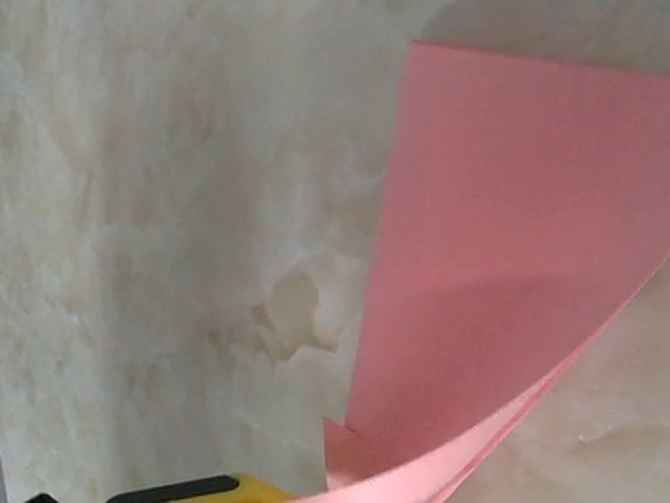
**Question:** Find the distance between the spot at 18,466 and the camera. Give it in cm.
**Answer:** 56.4

**Question:** Give an estimate of the distance between the spot at 391,265 and the spot at 382,246. Give it in cm.
**Answer:** 0.6

**Question:** Which is nearer to us in this shot, the spot at 239,237 or the spot at 391,265?
**Answer:** spot at 391,265

**Question:** Could you tell me how far apart the spot at 507,388 and the spot at 52,38 really are? Give it in cm.
**Answer:** 32.9

**Question:** Which has the lower depth value, the spot at 425,391 or the spot at 52,38?
**Answer:** spot at 425,391

**Question:** what is distance between the spot at 18,466 and the spot at 239,237
Give it in cm.
**Answer:** 43.6

**Question:** Checking: how far is the spot at 507,388 from my camera right now? Give it in cm.
**Answer:** 15.6

